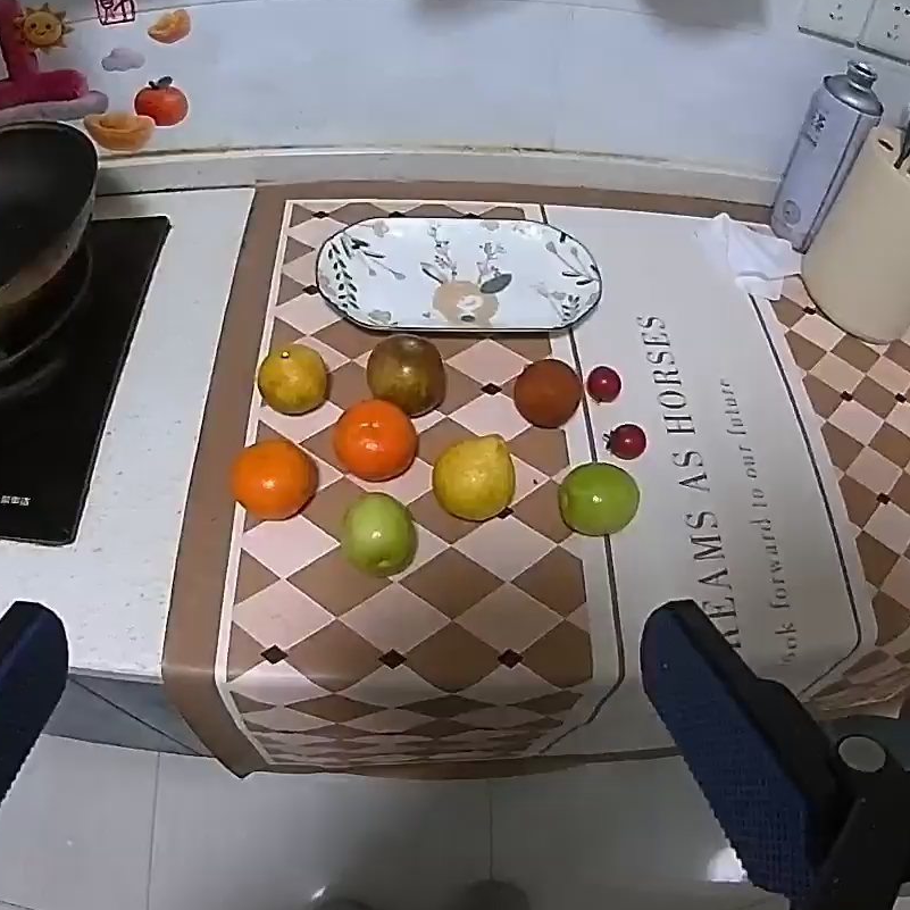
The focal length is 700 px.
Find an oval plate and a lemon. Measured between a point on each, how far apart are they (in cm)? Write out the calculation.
Oval plate: at (394, 273), depth: about 67.6 cm
Lemon: at (293, 375), depth: about 55.9 cm
Offset in the image plane: about 13.7 cm
Depth offset = 67.6 - 55.9 = 11.7 cm
Total distance = sqrt(offset in the image plane^2 + depth offset^2) = sqrt(13.7^2 + 11.7^2) = 18.0 cm
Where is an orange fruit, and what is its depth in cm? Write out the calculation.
Position in the image: (376, 436)
Edge pixels: (356, 405), (393, 478)
Size in pixels = sqrt((393 - 356)^2 + (478 - 405)^2) = 82 px
Physical size: about 6.2 cm
Depth = focal length * physical size / size in pixels = 700 * 6.2 / 82 = 52.9 cm
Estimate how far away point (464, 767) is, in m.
0.672
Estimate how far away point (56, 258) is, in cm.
53.0
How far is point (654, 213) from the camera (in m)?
0.742
